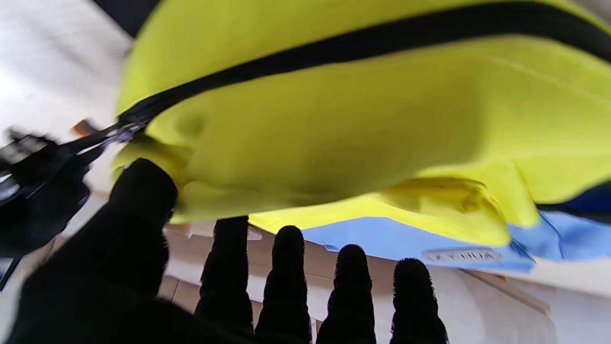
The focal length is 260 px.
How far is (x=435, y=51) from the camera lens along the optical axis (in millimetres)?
108

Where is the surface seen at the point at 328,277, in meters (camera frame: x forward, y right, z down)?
(0.569, 0.079, 0.218)

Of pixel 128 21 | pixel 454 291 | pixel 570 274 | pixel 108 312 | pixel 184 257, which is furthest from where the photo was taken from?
pixel 184 257

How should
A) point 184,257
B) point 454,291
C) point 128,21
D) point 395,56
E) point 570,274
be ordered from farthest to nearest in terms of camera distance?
1. point 184,257
2. point 454,291
3. point 570,274
4. point 128,21
5. point 395,56

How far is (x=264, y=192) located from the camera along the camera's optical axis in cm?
12.4

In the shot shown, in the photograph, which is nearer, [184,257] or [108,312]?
[108,312]

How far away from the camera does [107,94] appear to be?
282 mm

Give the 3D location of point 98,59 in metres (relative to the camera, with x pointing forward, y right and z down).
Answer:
(0.229, -0.172, -0.104)

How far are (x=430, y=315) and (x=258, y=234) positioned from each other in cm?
58.8

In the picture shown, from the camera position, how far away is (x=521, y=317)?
484 millimetres

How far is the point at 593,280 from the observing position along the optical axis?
1.172 feet

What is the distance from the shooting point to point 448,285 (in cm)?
52.3

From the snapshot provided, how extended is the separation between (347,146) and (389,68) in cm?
3.8

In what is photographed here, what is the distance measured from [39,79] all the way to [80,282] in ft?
1.20

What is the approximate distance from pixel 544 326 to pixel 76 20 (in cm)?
79.0

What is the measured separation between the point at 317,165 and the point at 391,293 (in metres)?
0.52

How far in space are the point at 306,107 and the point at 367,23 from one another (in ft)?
0.14

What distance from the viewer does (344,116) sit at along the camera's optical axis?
11.9 cm

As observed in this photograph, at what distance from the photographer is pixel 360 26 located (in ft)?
0.37

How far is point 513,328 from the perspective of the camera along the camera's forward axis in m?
0.48

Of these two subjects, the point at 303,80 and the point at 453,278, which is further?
the point at 453,278

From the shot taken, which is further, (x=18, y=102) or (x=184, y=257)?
(x=184, y=257)

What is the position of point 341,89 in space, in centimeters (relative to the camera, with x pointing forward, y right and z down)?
(11.6, 2.2, -3.9)
